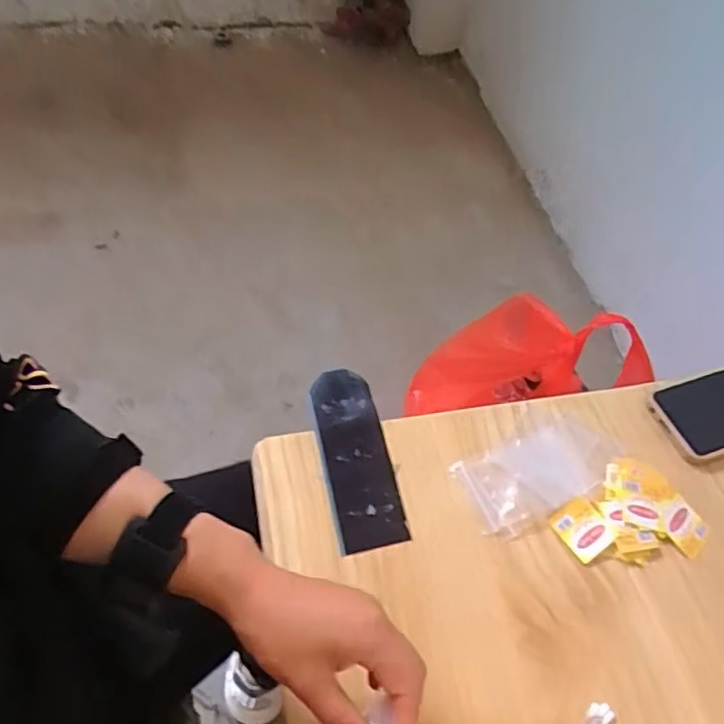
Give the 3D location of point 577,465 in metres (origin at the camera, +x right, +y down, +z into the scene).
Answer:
(0.191, 0.091, 0.538)

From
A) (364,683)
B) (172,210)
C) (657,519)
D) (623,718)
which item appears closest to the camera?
(364,683)

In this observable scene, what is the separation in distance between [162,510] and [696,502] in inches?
18.03

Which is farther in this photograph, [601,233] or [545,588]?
[601,233]

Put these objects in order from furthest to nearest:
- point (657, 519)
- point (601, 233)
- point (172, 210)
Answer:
point (172, 210)
point (601, 233)
point (657, 519)

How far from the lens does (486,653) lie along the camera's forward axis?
448 mm

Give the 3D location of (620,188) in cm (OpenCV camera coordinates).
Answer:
(62.9, -42.4, 146.4)

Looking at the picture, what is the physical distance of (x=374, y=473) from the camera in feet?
1.721

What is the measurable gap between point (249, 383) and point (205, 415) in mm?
104

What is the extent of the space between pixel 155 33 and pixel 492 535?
2.088 metres

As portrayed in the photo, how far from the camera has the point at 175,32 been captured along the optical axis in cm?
200.0

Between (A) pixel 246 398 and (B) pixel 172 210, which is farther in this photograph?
(B) pixel 172 210

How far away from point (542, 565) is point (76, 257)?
4.174ft

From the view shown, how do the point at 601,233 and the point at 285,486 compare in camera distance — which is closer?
the point at 285,486

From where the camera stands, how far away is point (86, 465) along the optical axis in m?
0.351

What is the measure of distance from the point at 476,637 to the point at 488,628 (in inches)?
0.46

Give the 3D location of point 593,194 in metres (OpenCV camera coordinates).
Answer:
(0.601, -0.435, 1.564)

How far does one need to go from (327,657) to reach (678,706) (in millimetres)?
286

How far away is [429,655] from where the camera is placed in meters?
0.443

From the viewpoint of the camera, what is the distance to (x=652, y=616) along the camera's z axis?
0.481 meters

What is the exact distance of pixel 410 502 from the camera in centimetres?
51.1

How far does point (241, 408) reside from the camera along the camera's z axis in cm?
113.9

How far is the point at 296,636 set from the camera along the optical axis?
0.328 m
